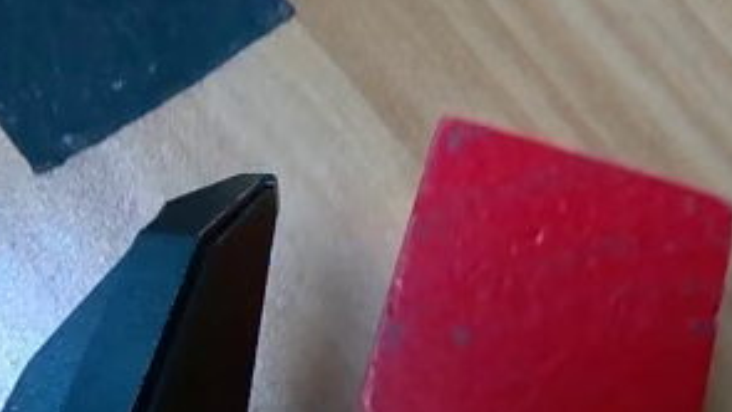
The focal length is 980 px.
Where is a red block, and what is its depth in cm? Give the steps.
Position in the image: (547, 328)
Endpoints: (394, 273), (707, 361)
Apparent size = √((707 − 394)² + (361 − 273)²) = 325 px
True size ≈ 4.6 cm
Depth = focal length × true size ÷ apparent size = 980 × 4.6 ÷ 325 = 13.9 cm
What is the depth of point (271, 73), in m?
0.16
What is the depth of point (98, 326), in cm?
8.8
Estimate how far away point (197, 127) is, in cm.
15.3
